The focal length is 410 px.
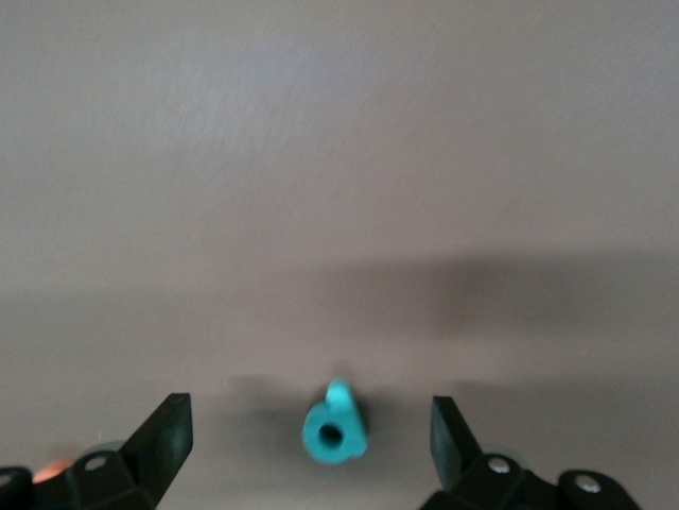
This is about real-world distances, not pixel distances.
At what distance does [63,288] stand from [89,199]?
0.042 meters

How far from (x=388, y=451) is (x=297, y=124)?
0.141 m

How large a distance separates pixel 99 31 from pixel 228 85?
0.188ft

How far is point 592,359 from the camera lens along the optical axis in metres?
0.162

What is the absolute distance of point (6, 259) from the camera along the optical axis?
0.594ft

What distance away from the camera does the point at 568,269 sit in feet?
0.517

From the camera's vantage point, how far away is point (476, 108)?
15.3cm

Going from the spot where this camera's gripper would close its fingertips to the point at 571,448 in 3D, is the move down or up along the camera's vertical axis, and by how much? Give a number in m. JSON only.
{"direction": "down", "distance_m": 0.019}

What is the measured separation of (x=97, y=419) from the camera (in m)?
0.188

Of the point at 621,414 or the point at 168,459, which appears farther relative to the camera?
the point at 621,414

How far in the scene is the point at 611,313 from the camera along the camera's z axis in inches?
6.23

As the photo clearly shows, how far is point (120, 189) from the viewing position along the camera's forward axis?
0.562 feet

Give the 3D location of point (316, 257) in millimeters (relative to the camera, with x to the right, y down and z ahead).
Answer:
(-10, 0, 167)

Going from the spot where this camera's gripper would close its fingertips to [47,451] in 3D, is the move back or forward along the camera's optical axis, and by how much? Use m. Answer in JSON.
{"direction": "forward", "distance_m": 0.030}

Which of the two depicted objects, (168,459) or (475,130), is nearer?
(168,459)

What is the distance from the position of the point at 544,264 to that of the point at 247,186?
0.397 ft

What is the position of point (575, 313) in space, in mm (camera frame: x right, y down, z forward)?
(91, 22, 160)

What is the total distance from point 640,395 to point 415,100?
14.6 centimetres

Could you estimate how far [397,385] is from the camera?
0.563 feet

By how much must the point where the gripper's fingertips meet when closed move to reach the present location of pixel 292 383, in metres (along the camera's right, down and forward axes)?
(-0.011, -0.006, 0.012)

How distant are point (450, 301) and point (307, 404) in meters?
0.075

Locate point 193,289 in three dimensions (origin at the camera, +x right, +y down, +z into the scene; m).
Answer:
(-0.063, 0.014, 0.174)

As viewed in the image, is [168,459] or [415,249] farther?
[415,249]

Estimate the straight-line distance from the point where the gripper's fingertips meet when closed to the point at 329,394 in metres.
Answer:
0.008

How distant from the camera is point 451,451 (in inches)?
4.73
